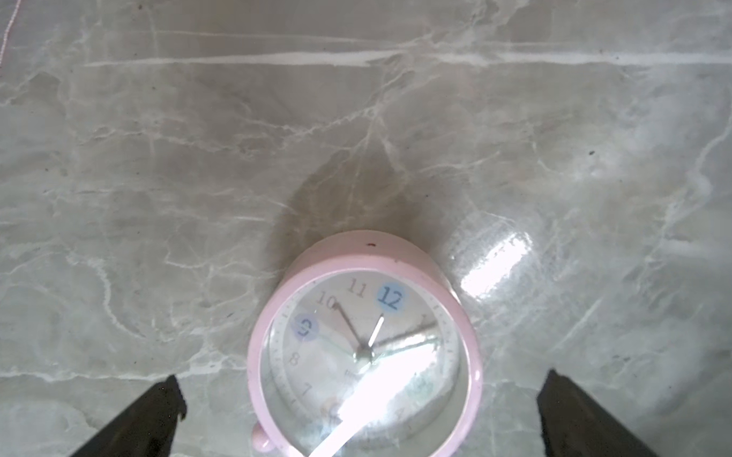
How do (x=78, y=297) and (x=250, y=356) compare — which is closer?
(x=250, y=356)

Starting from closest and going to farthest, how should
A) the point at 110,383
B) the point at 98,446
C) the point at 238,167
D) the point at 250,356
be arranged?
the point at 98,446 < the point at 250,356 < the point at 238,167 < the point at 110,383

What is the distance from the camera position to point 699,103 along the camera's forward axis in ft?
0.476

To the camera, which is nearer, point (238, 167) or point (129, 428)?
point (129, 428)

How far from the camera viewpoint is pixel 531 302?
6.39 inches

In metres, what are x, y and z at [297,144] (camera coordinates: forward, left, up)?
(0.150, 0.030, 0.034)

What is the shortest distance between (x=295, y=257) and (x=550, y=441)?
0.353 feet

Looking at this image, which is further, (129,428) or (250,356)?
(250,356)

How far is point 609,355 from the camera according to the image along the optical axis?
167 millimetres

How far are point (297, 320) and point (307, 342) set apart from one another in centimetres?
1.0

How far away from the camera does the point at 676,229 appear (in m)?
0.155

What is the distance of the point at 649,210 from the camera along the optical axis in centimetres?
15.4

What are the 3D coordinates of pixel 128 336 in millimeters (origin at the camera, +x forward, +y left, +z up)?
(170, 112, -47)

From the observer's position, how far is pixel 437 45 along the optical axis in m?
0.142

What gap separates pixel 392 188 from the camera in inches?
6.05

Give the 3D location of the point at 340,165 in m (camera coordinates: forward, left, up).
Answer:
(0.152, 0.011, 0.026)

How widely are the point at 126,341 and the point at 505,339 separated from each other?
0.572 ft

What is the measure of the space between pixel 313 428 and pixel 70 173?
0.147m

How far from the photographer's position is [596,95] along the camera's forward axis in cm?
14.5

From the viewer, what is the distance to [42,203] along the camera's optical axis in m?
0.157

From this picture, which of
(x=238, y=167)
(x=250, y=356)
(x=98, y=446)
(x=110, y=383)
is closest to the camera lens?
(x=98, y=446)

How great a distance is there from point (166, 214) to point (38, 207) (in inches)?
2.37

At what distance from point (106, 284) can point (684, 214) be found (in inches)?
9.96
